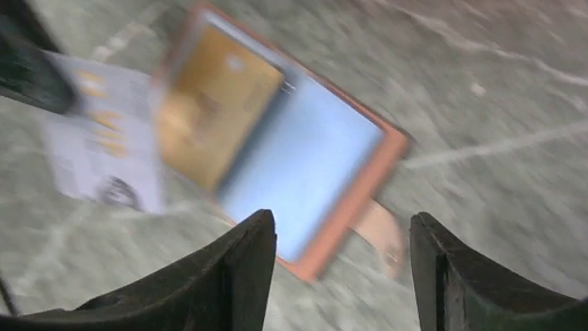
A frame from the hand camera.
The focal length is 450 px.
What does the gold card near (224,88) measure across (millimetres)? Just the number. 56
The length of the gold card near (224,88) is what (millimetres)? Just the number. 86
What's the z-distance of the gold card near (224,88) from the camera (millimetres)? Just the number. 263
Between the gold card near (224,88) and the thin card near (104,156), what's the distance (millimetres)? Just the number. 77
